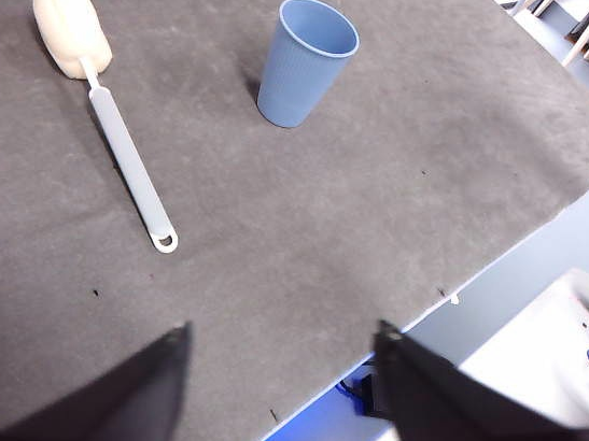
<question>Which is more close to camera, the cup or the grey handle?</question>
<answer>The grey handle</answer>
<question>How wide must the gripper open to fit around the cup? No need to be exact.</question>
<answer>Around 7 cm</answer>
